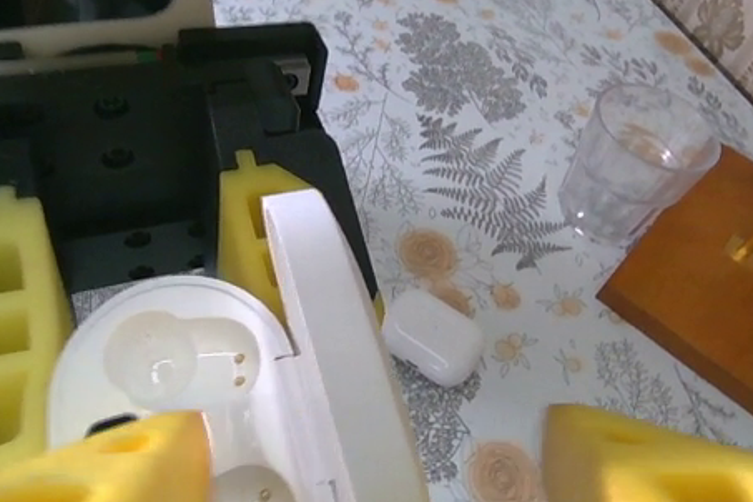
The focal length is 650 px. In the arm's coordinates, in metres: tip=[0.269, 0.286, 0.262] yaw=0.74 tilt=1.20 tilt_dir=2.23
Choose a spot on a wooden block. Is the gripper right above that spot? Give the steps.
Wooden block: at (737, 268)
Going straight down, the gripper lands at: (375, 439)
Error right in the picture ~ 0.302 m
Error up in the picture ~ 0.225 m
Picture right, in the arm's axes = (cos(yaw), sin(yaw)) = (cos(0.74), sin(0.74)) = (0.738, 0.674)
Picture up, in the arm's axes = (-sin(yaw), cos(yaw)) = (-0.674, 0.738)
Move = error right * picture right + error up * picture up = 0.302 * (0.738, 0.674) + 0.225 * (-0.674, 0.738) = (0.071, 0.370) m
New position = tip + move = (0.269, 0.286) + (0.071, 0.370) = (0.340, 0.656) m
Distance to move = sqrt(0.071**2 + 0.370**2) = 0.377 m
Lined up (within 0.02 m)? 0.377 >= 0.02, so no
